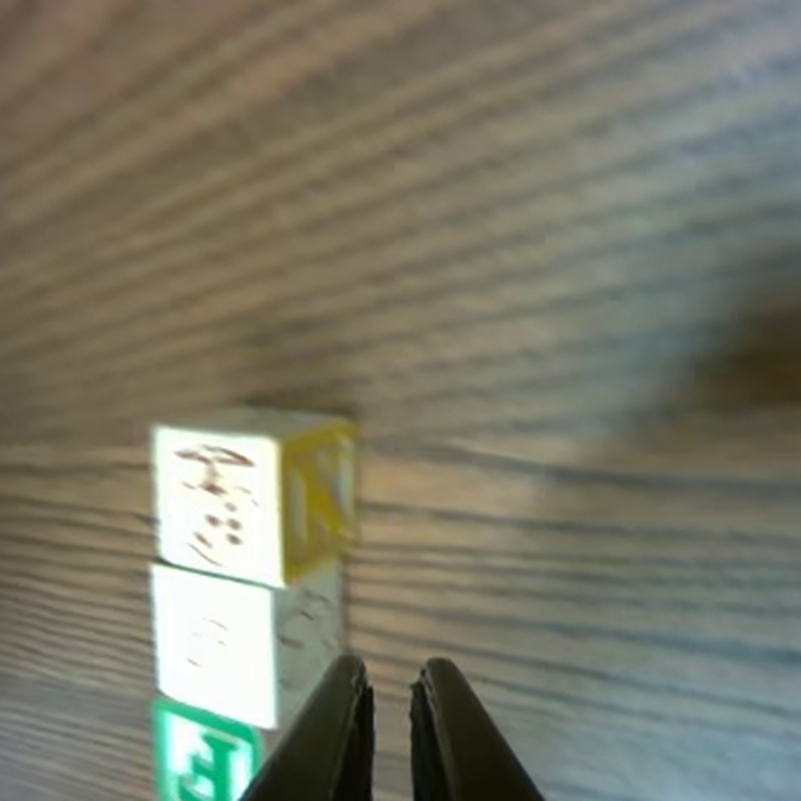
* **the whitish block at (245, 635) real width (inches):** 1.6
